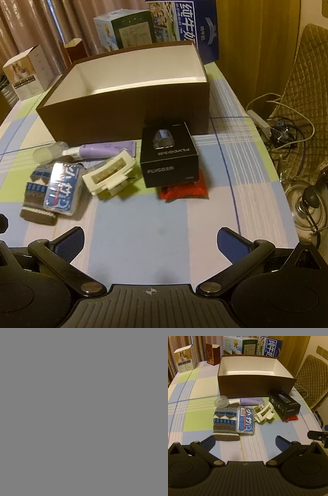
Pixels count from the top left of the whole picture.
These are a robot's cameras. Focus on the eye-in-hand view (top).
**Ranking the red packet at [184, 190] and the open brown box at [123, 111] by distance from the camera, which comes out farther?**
The open brown box lies farther out.

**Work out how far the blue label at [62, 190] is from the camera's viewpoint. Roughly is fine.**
It's about 30 centimetres away.

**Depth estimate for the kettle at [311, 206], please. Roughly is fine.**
37 centimetres, roughly.

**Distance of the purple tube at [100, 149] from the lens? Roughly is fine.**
Maybe 38 centimetres.

